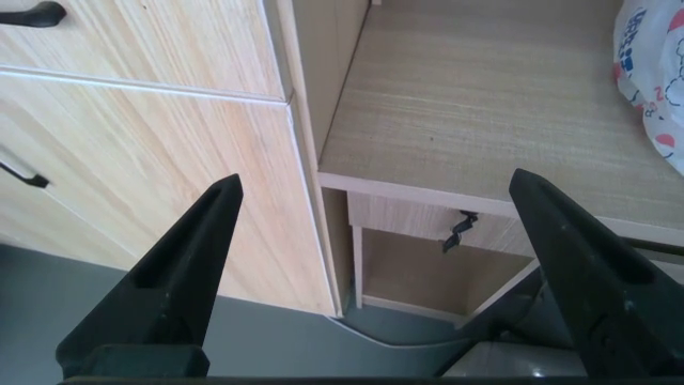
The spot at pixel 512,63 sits 46 centimetres from the camera.
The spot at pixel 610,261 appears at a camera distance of 9 centimetres.
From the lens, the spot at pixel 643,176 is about 37 centimetres away.
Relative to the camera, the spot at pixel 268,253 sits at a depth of 59 centimetres.
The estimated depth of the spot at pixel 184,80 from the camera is 28 centimetres.
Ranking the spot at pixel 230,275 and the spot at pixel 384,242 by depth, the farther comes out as the spot at pixel 384,242.
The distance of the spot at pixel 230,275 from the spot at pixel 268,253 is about 21 centimetres.
